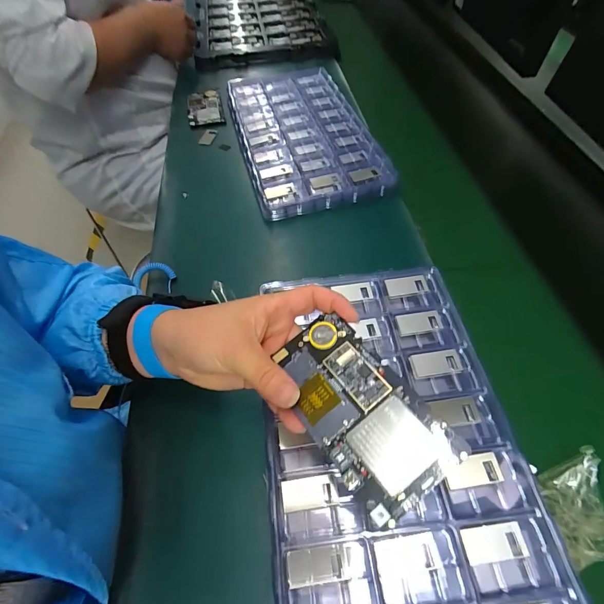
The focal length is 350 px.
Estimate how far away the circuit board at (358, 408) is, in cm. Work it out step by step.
Endpoints: (289, 342), (426, 493)
Real span ≈ 12.8 cm
Span in pixels = √((426 - 289)² + (493 - 342)²) = 204 px
Distance = focal length × real span / span in pixels = 350 × 12.8 / 204 = 22.0 cm
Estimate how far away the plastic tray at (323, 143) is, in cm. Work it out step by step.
Endpoints: (294, 71), (327, 210)
Real span ≈ 24.7 cm
Span in pixels = √((327 - 294)² + (210 - 71)²) = 143 px
Distance = focal length × real span / span in pixels = 350 × 24.7 / 143 = 60.5 cm
